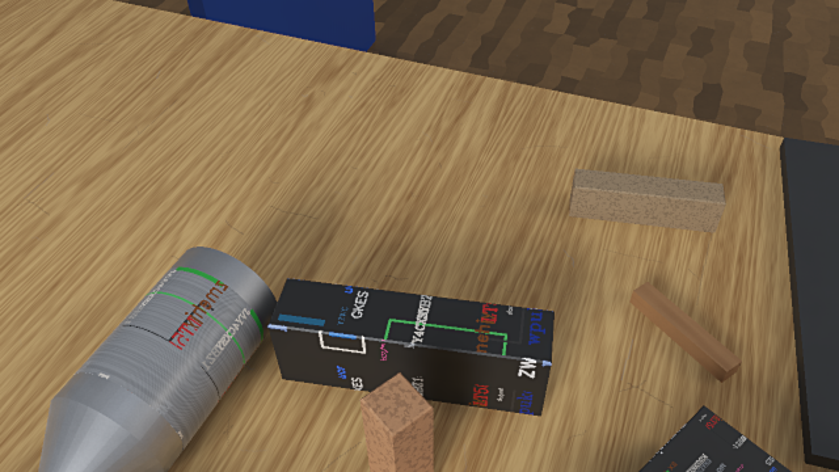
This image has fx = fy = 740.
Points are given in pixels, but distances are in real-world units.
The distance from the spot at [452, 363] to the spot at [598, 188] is 16 cm.
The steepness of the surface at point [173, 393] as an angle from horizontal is 53 deg.
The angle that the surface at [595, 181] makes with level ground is 1 deg.
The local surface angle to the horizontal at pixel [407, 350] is 88 deg.
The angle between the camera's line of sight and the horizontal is 46 deg.
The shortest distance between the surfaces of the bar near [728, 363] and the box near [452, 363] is 7 cm.
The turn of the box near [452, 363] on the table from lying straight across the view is 10 deg.
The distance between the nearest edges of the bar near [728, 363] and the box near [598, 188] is 5 cm.
